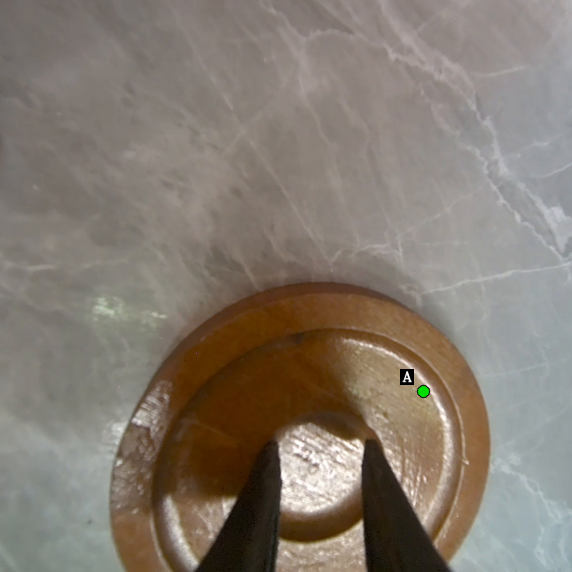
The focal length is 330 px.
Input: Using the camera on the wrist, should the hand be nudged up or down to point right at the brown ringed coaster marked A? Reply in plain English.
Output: In my own camera frame, to point at the brown ringed coaster marked A I have to go up.
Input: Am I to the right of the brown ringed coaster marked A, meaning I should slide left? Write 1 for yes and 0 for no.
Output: 0
